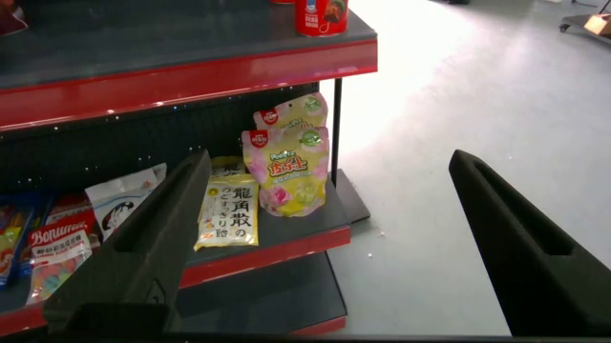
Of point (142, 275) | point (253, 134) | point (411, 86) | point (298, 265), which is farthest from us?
point (411, 86)

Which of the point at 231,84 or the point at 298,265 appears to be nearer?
the point at 231,84

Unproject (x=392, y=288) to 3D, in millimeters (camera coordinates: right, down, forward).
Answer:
(316, 431, 1177)

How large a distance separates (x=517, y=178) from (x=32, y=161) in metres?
1.895

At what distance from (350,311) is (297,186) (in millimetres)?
657

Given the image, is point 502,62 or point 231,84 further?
point 502,62

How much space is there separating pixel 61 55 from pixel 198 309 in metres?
0.830

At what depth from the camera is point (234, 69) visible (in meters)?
0.353

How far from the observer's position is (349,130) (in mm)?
1811

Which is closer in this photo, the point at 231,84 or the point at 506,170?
the point at 231,84

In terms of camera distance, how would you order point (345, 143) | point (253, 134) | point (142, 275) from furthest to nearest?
point (345, 143)
point (253, 134)
point (142, 275)

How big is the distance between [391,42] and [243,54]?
7.980ft

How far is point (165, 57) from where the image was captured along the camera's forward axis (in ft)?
1.138

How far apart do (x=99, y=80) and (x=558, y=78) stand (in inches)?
106.67

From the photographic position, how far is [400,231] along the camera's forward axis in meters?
1.348

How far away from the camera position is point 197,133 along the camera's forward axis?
776 mm

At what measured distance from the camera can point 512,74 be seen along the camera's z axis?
85.59 inches

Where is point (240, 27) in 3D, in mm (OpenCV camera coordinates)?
(-87, -188, 411)

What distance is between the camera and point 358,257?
125.3 cm

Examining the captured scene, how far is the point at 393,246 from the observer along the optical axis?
50.97 inches

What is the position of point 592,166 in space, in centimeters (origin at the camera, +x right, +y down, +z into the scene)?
(147.7, -3.0, 166.2)

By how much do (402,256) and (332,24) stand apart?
3.567ft

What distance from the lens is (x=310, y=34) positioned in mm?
380
